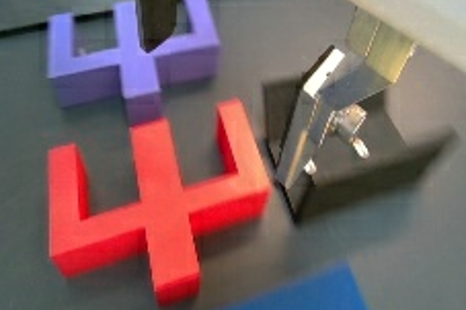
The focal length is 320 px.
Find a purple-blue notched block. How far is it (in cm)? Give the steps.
Location: (126, 70)
Endpoints: (50, 78), (218, 47)
Size in the image = √((218 - 50)² + (78 - 47)²) = 171 px
True size ≈ 15.2 cm
Distance = focal length × true size / size in the image = 320 × 15.2 / 171 = 28.4 cm
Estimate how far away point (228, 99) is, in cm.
31.2
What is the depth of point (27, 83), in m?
0.317
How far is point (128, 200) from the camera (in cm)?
26.1
